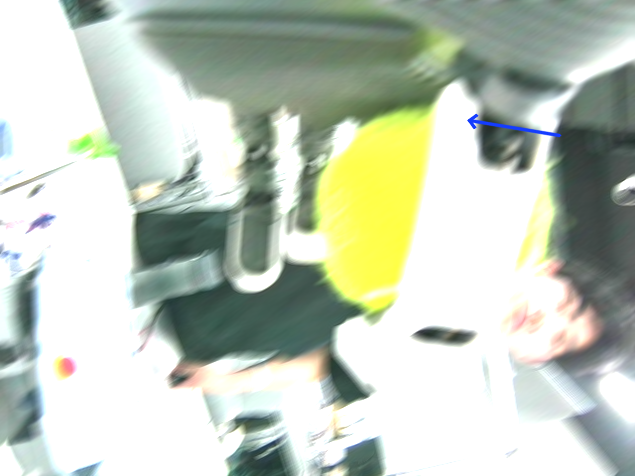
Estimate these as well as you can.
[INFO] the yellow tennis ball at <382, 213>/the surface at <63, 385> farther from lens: the surface at <63, 385>
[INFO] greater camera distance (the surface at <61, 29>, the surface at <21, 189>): the surface at <61, 29>
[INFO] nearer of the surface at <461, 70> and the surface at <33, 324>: the surface at <461, 70>
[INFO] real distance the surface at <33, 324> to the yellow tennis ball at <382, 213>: 53.2 cm
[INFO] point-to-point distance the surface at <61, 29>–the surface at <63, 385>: 71.7 cm
